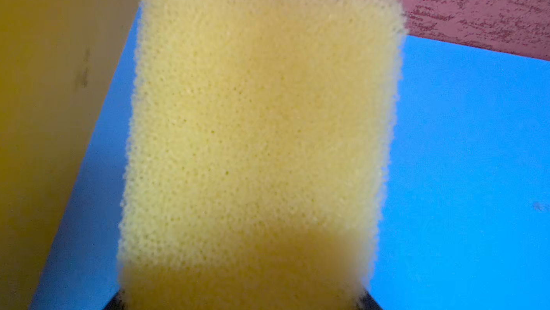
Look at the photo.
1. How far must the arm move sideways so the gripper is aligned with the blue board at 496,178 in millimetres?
right by 130
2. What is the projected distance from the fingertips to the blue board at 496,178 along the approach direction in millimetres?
45
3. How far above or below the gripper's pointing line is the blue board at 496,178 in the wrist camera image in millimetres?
up by 6
